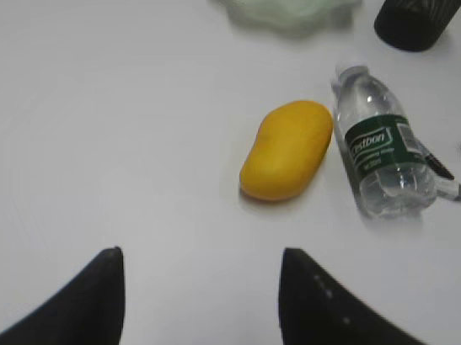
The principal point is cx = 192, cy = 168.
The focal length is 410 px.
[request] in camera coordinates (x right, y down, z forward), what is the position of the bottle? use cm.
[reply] (17.0, 1.6, 34.7)
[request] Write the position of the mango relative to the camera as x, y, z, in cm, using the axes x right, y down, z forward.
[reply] (8.8, -2.2, 36.4)
